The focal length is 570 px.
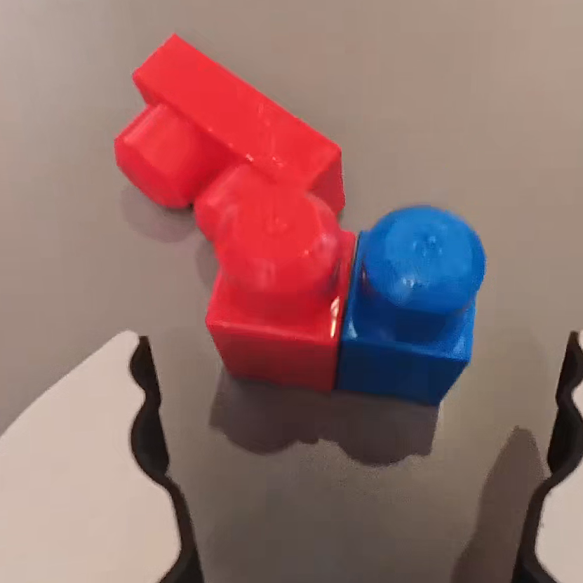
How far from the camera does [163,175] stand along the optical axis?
0.173m

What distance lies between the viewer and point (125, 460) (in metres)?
0.087

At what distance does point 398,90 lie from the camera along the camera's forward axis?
0.708 feet

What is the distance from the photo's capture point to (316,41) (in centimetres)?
22.8

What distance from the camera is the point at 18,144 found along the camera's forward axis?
0.210 metres

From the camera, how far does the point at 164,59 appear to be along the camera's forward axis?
7.11 inches

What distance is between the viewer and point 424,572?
0.139 m
